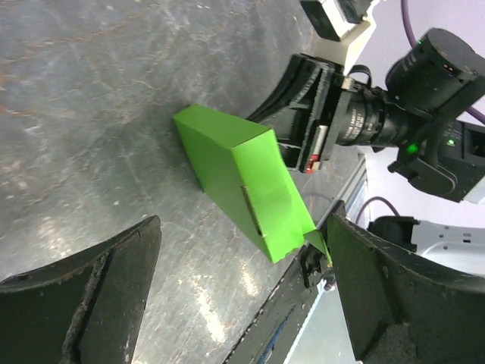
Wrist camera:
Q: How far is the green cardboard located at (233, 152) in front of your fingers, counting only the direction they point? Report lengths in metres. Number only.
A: 0.025
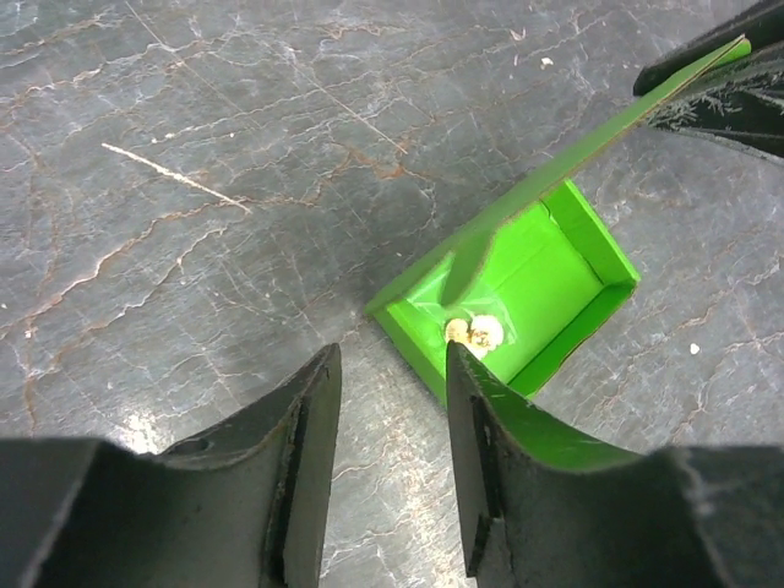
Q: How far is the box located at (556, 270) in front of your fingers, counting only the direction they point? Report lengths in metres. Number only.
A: 0.105
